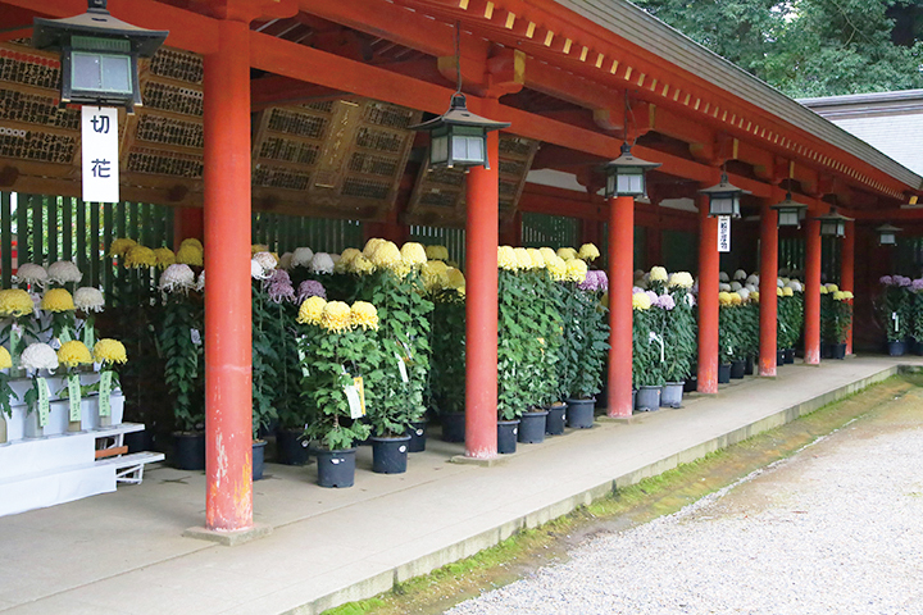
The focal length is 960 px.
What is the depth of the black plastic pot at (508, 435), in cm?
782.8
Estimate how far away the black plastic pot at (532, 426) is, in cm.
841.4
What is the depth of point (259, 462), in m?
6.62
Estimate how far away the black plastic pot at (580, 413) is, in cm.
930.5
